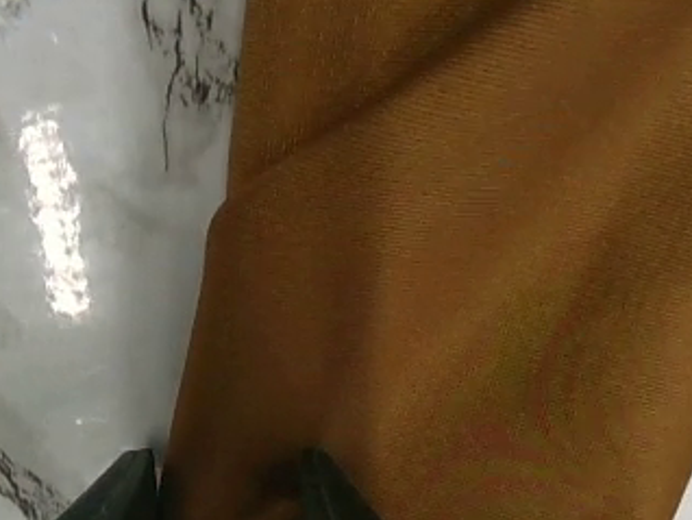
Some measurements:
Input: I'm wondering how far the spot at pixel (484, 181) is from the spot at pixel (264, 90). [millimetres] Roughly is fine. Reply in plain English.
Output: It comes to 36 mm.
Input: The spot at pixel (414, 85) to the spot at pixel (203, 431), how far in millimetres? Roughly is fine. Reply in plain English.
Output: They're about 66 mm apart.
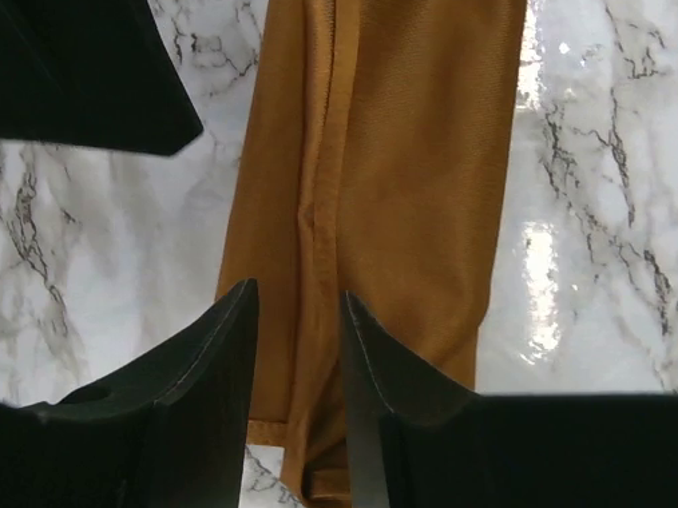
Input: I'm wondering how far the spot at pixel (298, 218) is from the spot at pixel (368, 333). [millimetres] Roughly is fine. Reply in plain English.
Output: It comes to 82 mm.
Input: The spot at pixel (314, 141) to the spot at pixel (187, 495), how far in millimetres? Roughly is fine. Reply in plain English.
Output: They're about 127 mm apart.
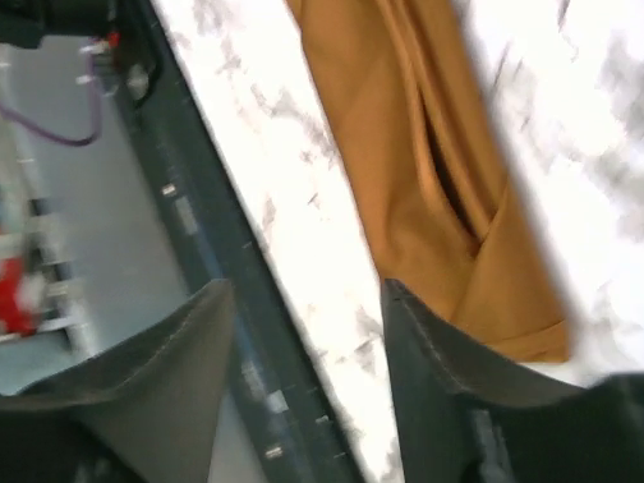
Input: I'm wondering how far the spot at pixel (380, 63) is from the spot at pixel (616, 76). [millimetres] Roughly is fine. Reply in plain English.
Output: It comes to 98 mm.
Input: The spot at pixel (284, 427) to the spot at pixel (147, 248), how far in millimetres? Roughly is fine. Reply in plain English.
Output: They're about 246 mm apart.
